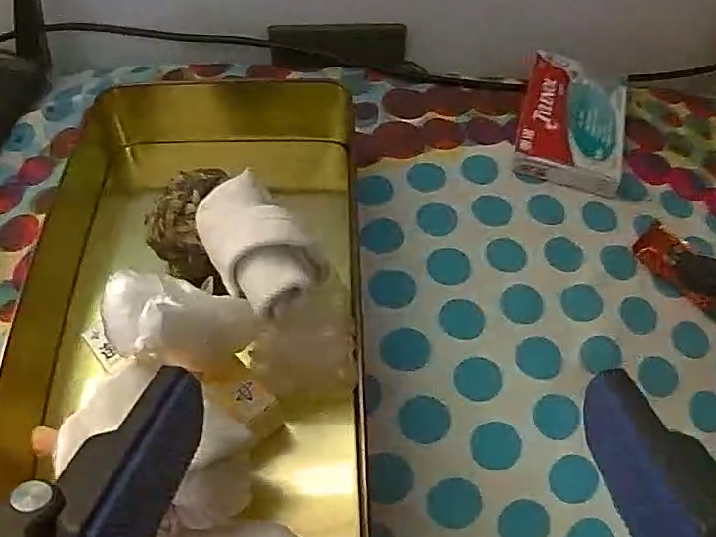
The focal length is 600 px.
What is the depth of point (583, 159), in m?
0.355
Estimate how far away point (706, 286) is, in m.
0.237
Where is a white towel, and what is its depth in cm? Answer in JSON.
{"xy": [262, 253], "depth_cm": 22.9}
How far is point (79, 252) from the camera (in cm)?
30.0
